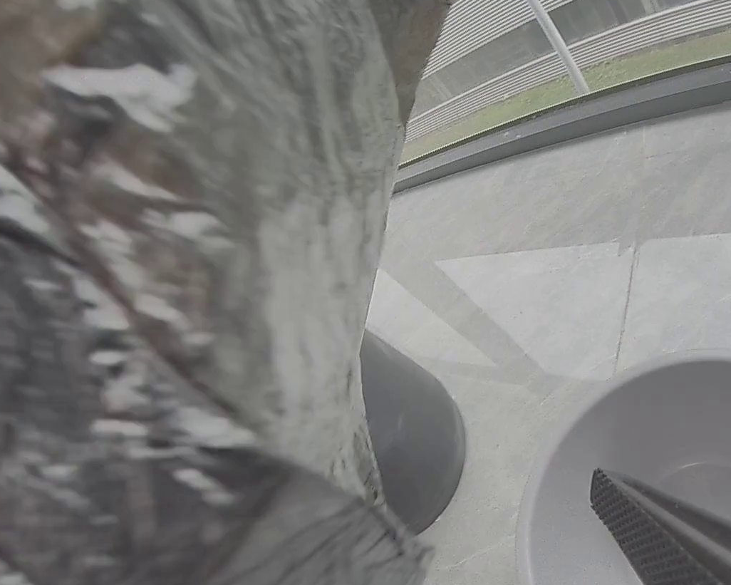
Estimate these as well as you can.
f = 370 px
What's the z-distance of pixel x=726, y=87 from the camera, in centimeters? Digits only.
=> 43.9
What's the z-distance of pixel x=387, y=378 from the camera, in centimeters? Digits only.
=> 45.7
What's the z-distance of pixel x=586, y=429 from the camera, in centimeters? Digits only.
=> 23.4
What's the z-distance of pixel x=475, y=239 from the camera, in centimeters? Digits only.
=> 81.8
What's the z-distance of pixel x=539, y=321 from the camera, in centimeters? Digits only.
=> 57.3
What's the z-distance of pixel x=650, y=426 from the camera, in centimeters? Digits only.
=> 24.1
